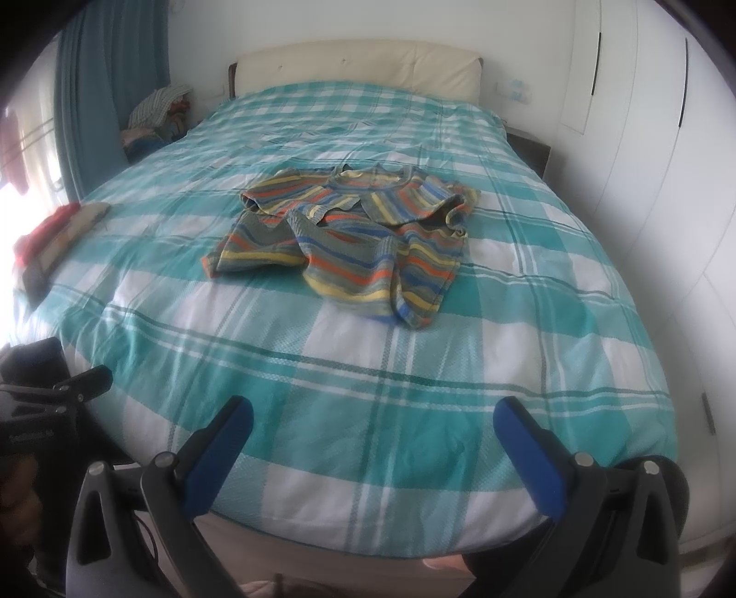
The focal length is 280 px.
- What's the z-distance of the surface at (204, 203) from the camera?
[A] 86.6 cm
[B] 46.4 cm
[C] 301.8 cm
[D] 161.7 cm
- [B] 46.4 cm
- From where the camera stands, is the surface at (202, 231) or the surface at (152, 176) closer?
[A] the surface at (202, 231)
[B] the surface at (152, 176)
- [A] the surface at (202, 231)
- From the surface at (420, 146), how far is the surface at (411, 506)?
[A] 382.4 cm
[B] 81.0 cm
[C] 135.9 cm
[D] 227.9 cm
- [B] 81.0 cm
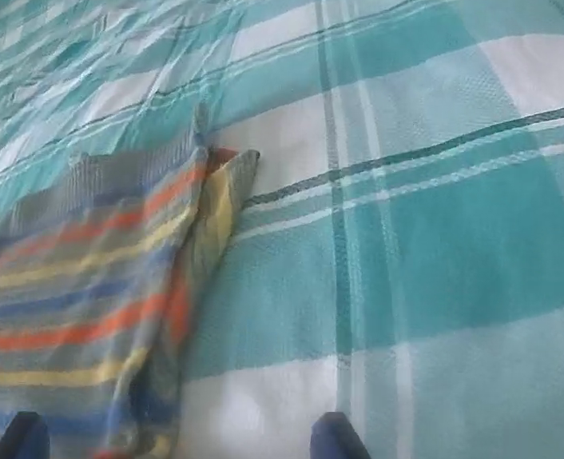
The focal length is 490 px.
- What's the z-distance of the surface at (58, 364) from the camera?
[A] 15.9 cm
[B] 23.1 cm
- [B] 23.1 cm
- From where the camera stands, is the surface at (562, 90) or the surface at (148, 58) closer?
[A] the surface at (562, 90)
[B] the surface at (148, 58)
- [A] the surface at (562, 90)
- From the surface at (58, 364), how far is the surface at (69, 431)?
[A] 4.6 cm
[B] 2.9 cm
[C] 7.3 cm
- [A] 4.6 cm
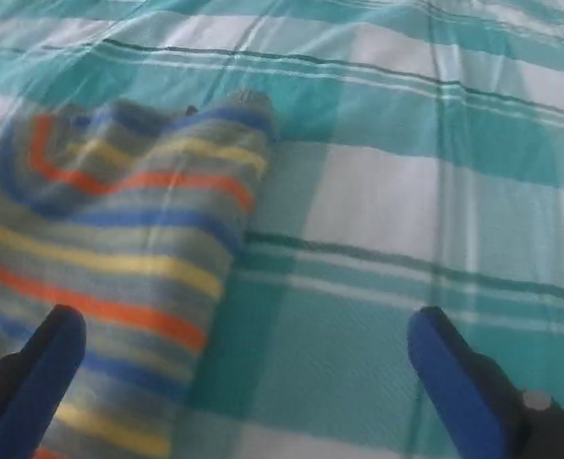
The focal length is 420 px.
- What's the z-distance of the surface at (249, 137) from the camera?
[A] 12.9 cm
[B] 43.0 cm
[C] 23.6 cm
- [C] 23.6 cm
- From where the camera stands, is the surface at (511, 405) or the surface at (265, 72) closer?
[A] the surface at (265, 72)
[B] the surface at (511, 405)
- [B] the surface at (511, 405)
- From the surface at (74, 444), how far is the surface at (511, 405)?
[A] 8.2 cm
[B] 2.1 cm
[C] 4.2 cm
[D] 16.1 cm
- [D] 16.1 cm
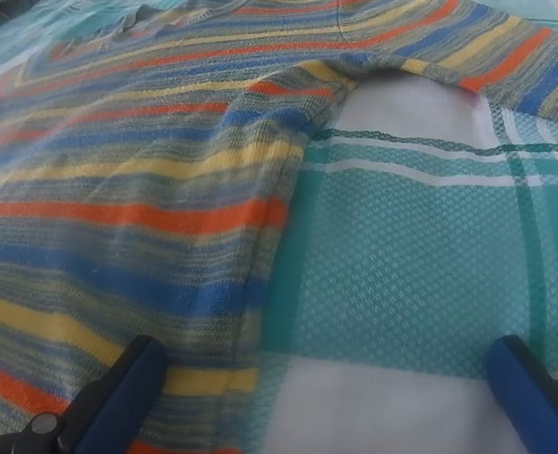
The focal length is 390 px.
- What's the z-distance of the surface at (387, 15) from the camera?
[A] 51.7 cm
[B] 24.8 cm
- [B] 24.8 cm
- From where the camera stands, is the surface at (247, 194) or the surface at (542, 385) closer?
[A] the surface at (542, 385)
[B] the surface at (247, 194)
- [A] the surface at (542, 385)
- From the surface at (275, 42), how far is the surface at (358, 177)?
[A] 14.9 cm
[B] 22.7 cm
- [A] 14.9 cm
